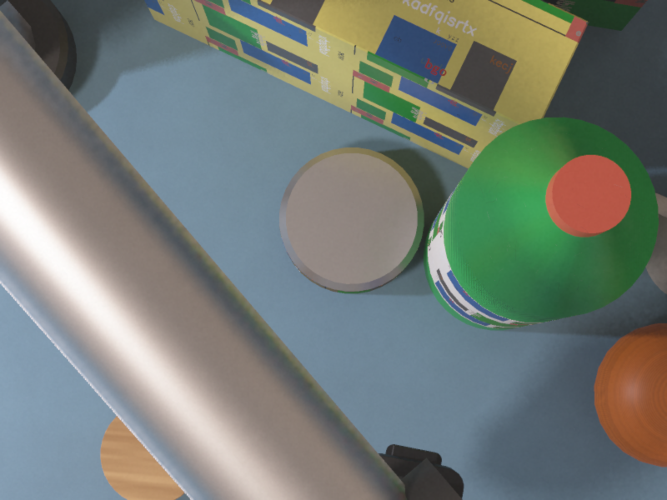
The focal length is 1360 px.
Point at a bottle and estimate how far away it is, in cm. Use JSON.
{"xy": [542, 227], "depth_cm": 54.3}
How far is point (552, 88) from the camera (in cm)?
65.7
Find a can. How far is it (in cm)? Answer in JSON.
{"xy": [351, 220], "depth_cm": 79.3}
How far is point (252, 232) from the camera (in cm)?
82.7
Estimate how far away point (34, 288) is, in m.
0.388
